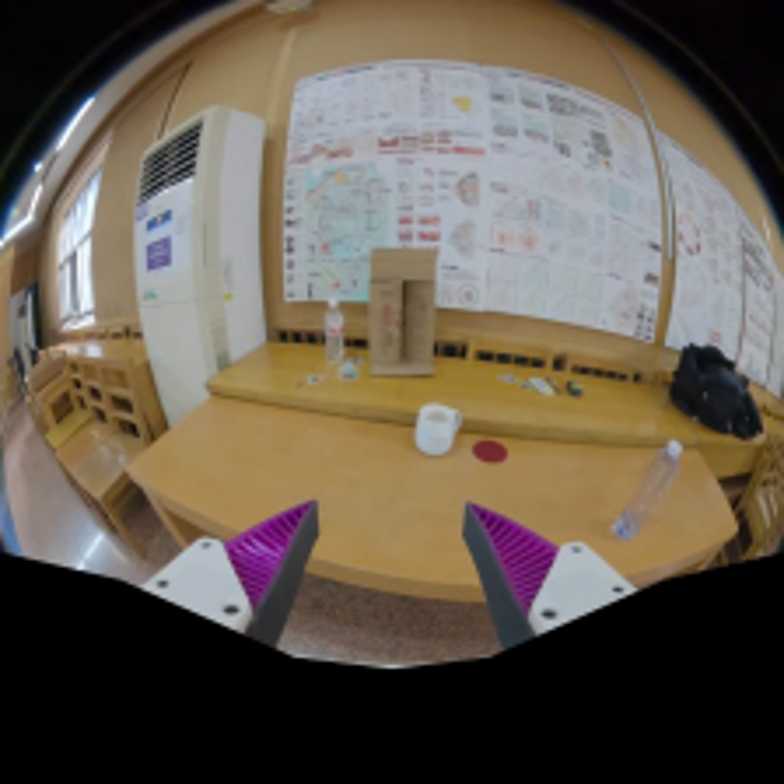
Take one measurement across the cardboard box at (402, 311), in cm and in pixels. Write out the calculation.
Physical size ≈ 21.5 cm
Endpoints: (369, 310), (432, 312)
Size in the image = sqrt((432 - 369)^2 + (312 - 310)^2) = 63 px
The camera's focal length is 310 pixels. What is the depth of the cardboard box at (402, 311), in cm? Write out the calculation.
Distance from the camera = focal length * physical size / size in the image = 310 * 21.5 / 63 = 105.8 cm
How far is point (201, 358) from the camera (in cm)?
97.7
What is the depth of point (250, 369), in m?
1.035
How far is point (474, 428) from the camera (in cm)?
79.3
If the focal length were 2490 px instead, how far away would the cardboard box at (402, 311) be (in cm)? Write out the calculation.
Distance from the camera = focal length * physical size / size in the image = 2490 * 21.5 / 63 = 849.8 cm
